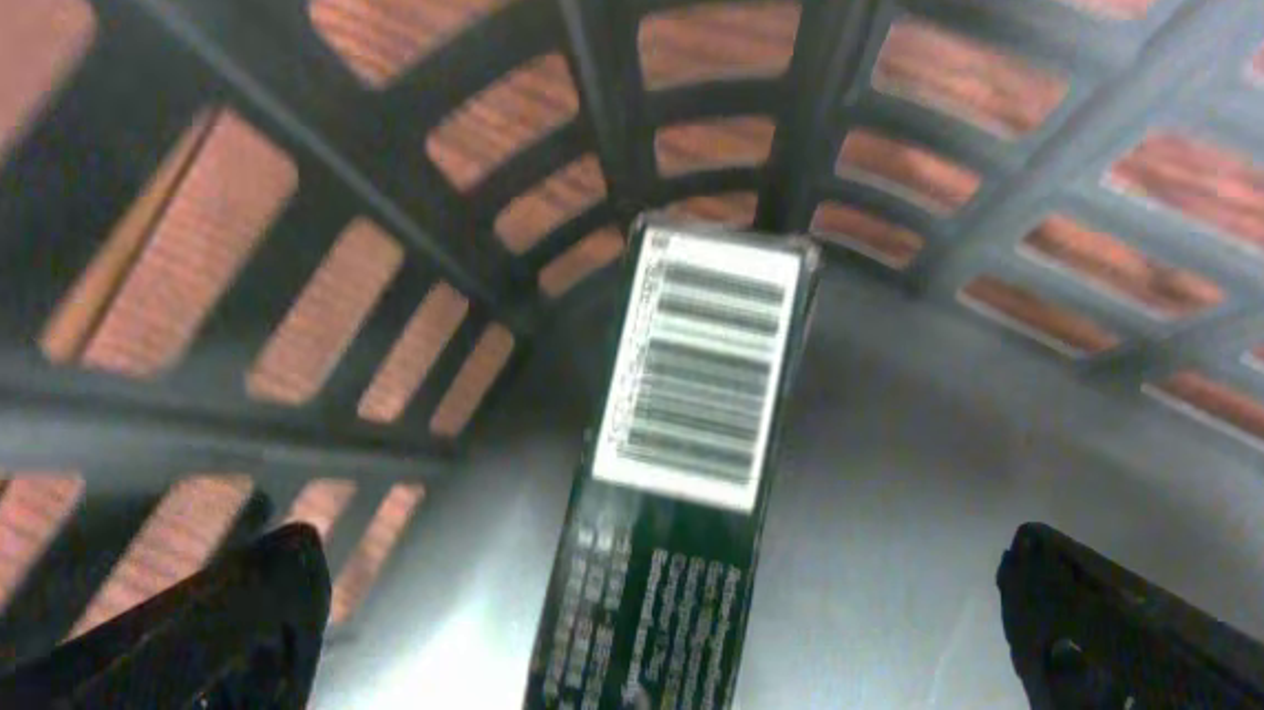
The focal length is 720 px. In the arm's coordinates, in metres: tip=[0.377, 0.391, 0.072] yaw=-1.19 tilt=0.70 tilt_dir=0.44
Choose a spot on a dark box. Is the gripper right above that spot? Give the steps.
Dark box: pixel (686, 445)
Going straight down, the gripper lands at: (650, 566)
Error right in the image ≈ 0.006 m
Error up in the image ≈ 0.014 m
Image right, in the arm's axes = (cos(yaw), sin(yaw)) = (cos(-1.19), sin(-1.19)) = (0.372, -0.928)
Image up, in the arm's axes = (-sin(yaw), cos(yaw)) = (0.928, 0.372)
Move = error right · image right + error up · image up = 0.006 · (0.372, -0.928) + 0.014 · (0.928, 0.372) = (0.015, 0.000) m
Target = tip + move = (0.377, 0.391) + (0.015, 0.000) = (0.392, 0.391) m
Length of the move = √(0.015² + 0.000²) = 0.015 m
Lined up (within 0.02 m)? 0.015 < 0.02, so yes
